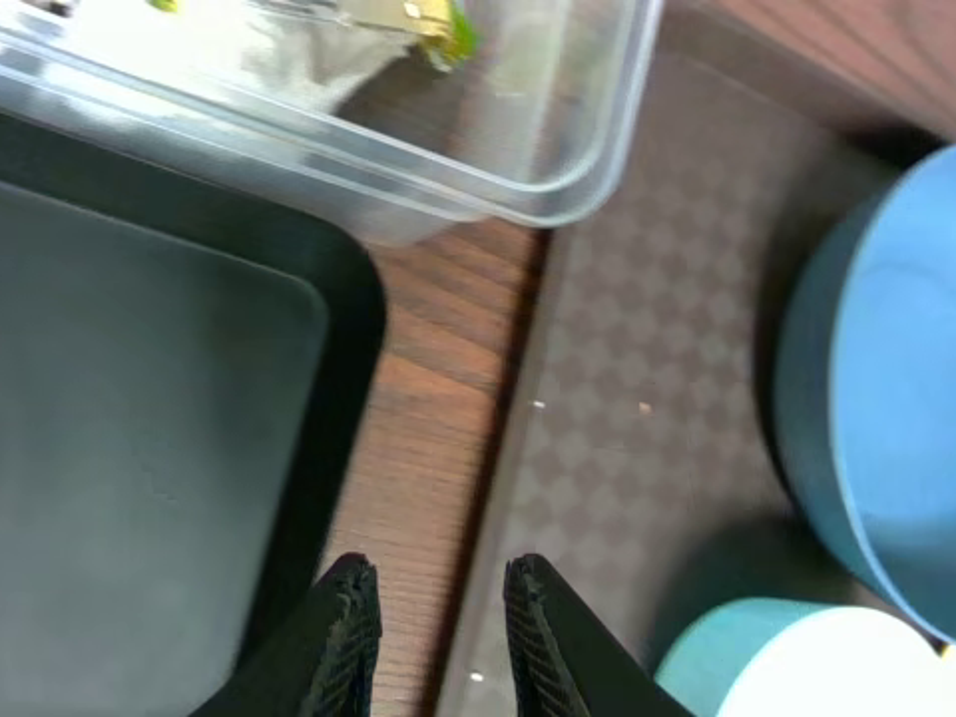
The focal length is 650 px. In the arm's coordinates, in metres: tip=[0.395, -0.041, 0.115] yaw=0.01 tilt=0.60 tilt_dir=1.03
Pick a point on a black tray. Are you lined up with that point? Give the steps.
Black tray: pixel (94, 329)
Spot straight below the gripper: (307, 480)
Error right in the image ≈ -0.064 m
Error up in the image ≈ 0.046 m
Image right, in the arm's axes = (cos(yaw), sin(yaw)) = (cos(0.01), sin(0.01)) = (1.000, 0.010)
Image up, in the arm's axes = (-sin(yaw), cos(yaw)) = (-0.010, 1.000)
Move = error right · image right + error up · image up = -0.064 · (1.000, 0.010) + 0.046 · (-0.010, 1.000) = (-0.064, 0.045) m
Goal = tip + move = (0.395, -0.041) + (-0.064, 0.045) = (0.331, 0.004) m
Distance to move = √((-0.064)² + 0.045²) = 0.078 m
Lined up (within 0.02 m)? 0.078 ≥ 0.02, so no
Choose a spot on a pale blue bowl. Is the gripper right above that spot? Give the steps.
Pale blue bowl: pixel (921, 381)
Spot straight below the gripper: (307, 480)
Error right in the image ≈ 0.284 m
Error up in the image ≈ 0.036 m
Image right, in the arm's axes = (cos(yaw), sin(yaw)) = (cos(0.01), sin(0.01)) = (1.000, 0.010)
Image up, in the arm's axes = (-sin(yaw), cos(yaw)) = (-0.010, 1.000)
Move = error right · image right + error up · image up = 0.284 · (1.000, 0.010) + 0.036 · (-0.010, 1.000) = (0.284, 0.039) m
Goal = tip + move = (0.395, -0.041) + (0.284, 0.039) = (0.679, -0.002) m
Distance to move = √(0.284² + 0.039²) = 0.287 m
Lined up (within 0.02 m)? 0.287 ≥ 0.02, so no
